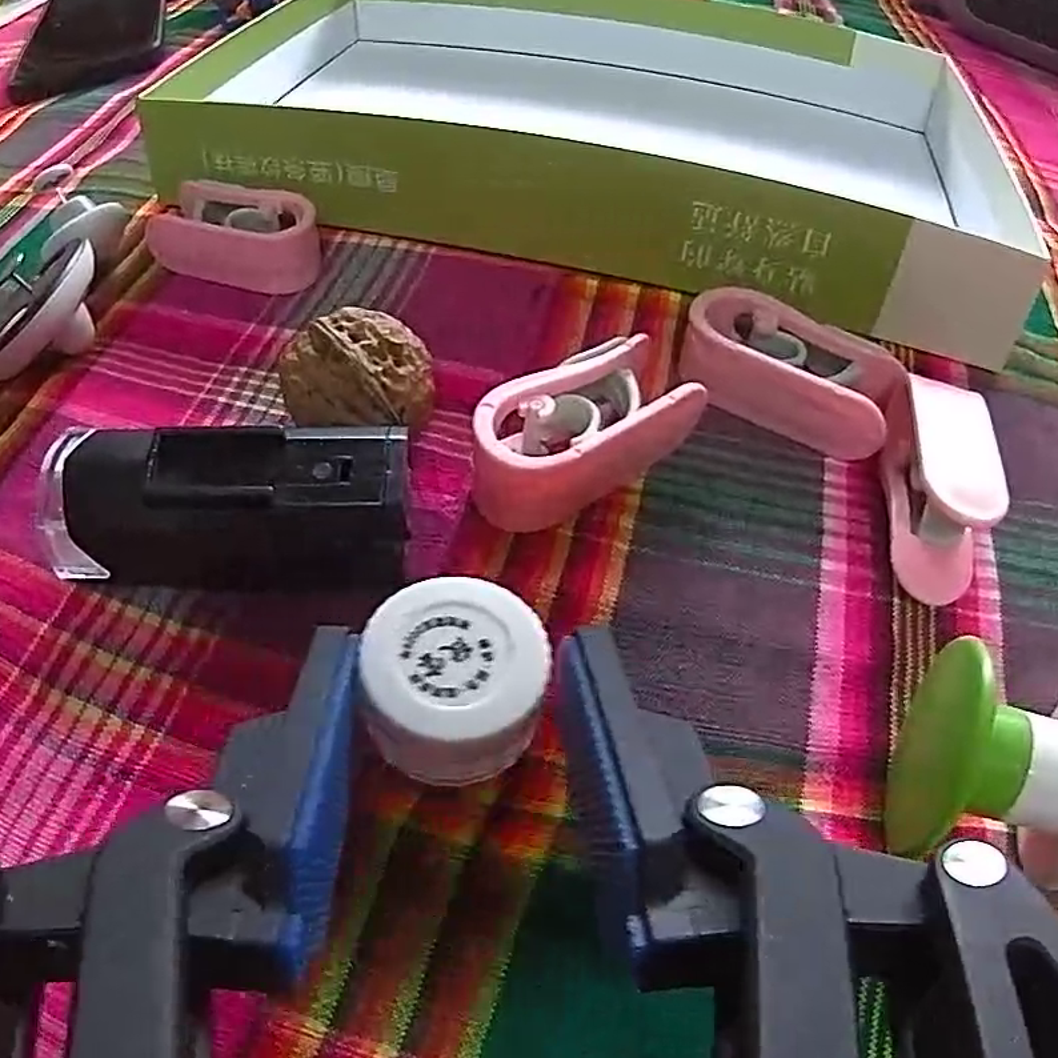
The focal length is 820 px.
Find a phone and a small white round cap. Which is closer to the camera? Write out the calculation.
Phone: pixel (99, 31), depth ≈ 33.7 cm
Small white round cap: pixel (455, 657), depth ≈ 11.1 cm
Compare the depths: 11.1 < 33.7
Closer: small white round cap
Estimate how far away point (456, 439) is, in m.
0.163
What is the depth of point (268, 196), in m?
0.198
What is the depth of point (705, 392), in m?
0.165
